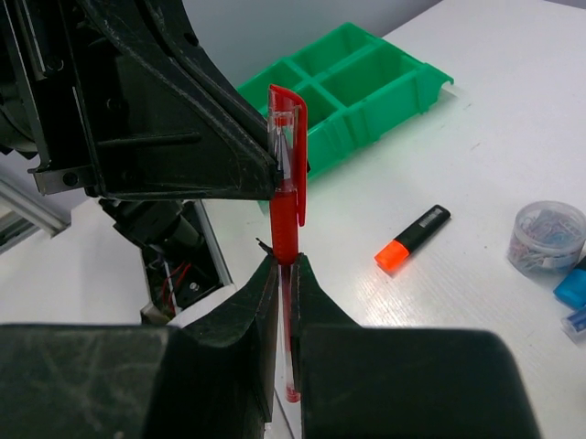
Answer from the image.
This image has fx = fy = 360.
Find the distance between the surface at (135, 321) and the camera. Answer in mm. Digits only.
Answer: 513
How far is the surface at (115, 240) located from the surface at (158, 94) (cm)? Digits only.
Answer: 58.5
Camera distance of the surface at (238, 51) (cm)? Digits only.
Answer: 68.7
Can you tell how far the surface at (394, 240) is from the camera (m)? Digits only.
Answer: 0.427
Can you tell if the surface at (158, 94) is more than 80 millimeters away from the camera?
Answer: yes
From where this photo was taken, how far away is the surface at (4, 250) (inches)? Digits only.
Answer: 30.0
